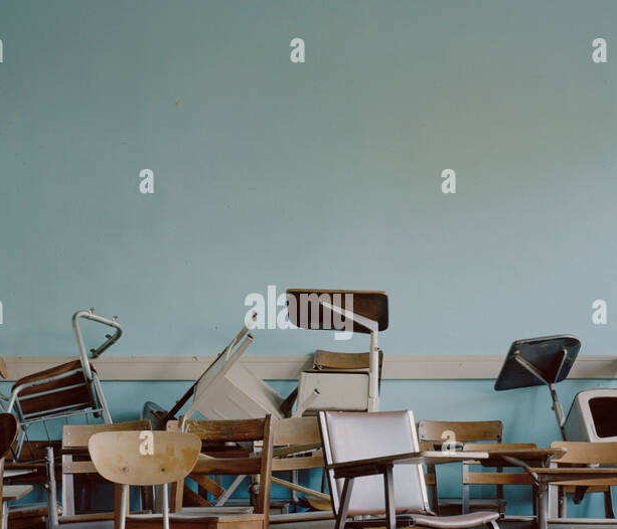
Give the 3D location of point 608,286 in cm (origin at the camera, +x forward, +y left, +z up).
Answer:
(690, -204, -15)

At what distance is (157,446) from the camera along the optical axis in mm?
4086

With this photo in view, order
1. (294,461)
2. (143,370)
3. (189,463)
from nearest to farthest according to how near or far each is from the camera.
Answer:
(189,463)
(294,461)
(143,370)

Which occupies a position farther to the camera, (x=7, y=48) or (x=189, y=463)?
(x=7, y=48)

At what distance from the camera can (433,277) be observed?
6.89 m

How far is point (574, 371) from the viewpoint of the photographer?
22.1 ft

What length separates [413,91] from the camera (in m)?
7.08

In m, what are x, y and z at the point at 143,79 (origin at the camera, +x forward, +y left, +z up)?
(7.04, 1.13, 1.25)

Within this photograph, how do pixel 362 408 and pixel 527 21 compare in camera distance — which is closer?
pixel 362 408

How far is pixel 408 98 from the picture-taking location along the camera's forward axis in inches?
278

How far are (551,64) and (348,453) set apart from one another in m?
3.65

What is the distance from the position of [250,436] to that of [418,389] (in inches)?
83.5

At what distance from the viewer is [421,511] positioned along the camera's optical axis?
4.67 metres

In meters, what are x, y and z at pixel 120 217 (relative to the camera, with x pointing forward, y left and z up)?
(6.88, 1.27, 0.31)

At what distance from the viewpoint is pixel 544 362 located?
635cm

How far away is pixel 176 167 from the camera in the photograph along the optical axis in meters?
6.95

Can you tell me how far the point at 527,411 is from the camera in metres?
6.75

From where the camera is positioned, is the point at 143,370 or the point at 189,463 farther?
the point at 143,370

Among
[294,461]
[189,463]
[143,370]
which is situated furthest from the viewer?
[143,370]

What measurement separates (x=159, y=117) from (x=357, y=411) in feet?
8.85

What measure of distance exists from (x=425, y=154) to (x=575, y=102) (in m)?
1.10

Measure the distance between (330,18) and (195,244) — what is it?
1.82m

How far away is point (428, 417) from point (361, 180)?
1.67 meters
